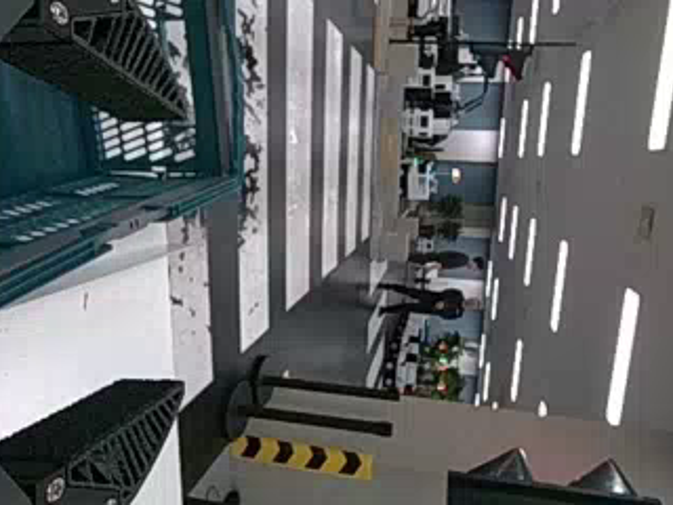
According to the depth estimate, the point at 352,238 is 535 centimeters from the camera.
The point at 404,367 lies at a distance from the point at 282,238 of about 704 centimeters.
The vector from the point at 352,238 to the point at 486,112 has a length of 948 centimeters.
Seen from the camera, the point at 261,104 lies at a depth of 265 centimeters.
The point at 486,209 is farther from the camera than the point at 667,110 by 1017 centimeters.
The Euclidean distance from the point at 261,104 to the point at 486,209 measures 1197 centimeters.
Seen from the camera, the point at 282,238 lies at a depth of 314 centimeters.
